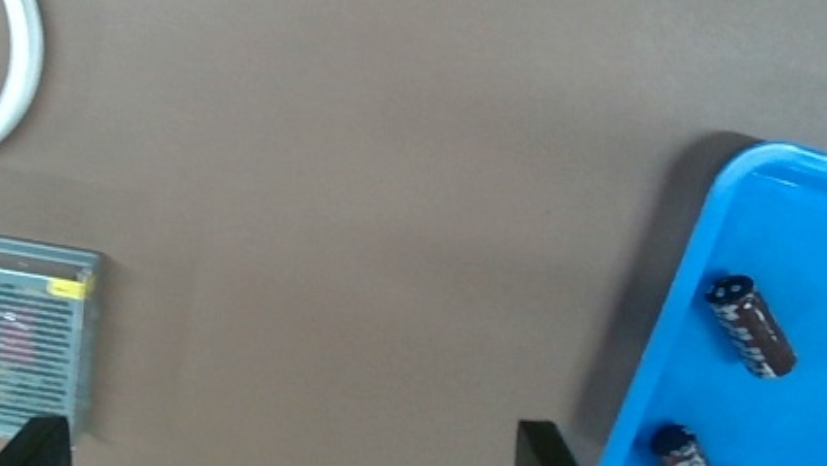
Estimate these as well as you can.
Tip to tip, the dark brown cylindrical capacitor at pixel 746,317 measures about 6.8 centimetres.
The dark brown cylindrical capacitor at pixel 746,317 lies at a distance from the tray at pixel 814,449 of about 13.7 centimetres.
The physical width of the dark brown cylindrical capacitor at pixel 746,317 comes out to 2.8 centimetres.
